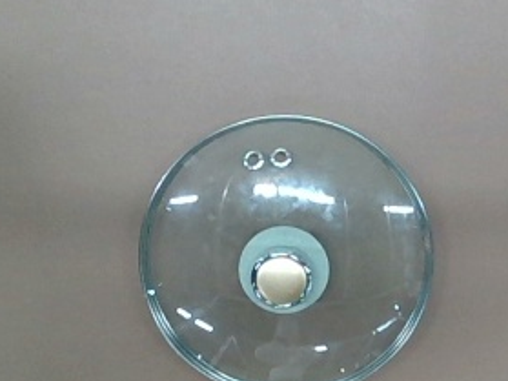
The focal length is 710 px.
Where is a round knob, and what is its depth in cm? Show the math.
Location: (281, 279)
Edge pixels: (261, 259), (301, 299)
Span in pixels = √((301 − 261)² + (299 − 259)²) = 57 px
Actual span ≈ 4.4 cm
Depth = focal length × actual span / span in pixels = 710 × 4.4 / 57 = 54.8 cm
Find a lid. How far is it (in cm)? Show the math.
Location: (288, 243)
Edge pixels: (141, 257), (430, 257)
Span in pixels = 430 − 141 = 289 px
Actual span ≈ 23.9 cm
Depth = focal length × actual span / span in pixels = 710 × 23.9 / 289 = 58.7 cm
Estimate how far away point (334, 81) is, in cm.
55.8
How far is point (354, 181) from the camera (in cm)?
57.3
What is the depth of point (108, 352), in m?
0.601
